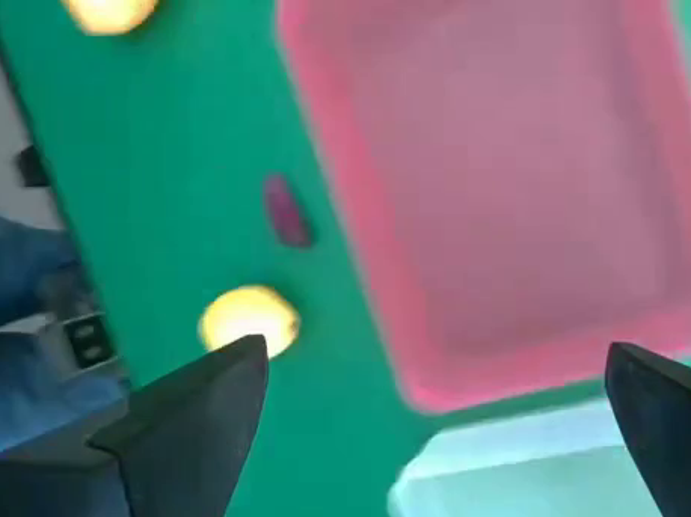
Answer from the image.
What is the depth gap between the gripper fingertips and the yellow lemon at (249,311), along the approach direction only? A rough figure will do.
0.20m
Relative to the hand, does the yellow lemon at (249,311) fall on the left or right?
left
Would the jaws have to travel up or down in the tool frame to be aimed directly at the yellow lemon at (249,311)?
down
